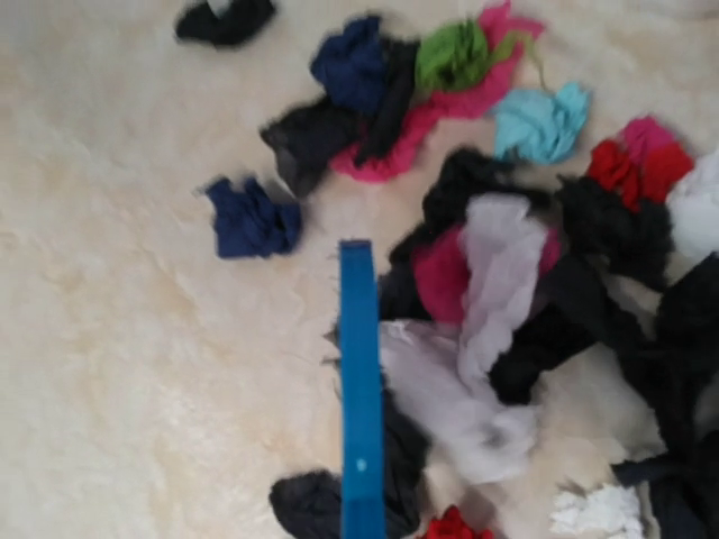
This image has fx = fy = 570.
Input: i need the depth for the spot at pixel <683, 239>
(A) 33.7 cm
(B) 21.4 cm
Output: (B)
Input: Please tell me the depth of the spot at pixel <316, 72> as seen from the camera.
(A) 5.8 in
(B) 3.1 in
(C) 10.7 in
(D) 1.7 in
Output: (C)
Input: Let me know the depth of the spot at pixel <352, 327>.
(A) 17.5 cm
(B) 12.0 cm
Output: (B)
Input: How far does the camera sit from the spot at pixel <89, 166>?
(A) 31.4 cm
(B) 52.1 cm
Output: (A)
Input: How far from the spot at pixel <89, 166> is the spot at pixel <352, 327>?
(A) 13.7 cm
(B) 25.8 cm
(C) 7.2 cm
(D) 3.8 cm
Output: (B)
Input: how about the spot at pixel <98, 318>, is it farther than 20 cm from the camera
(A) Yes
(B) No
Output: (A)
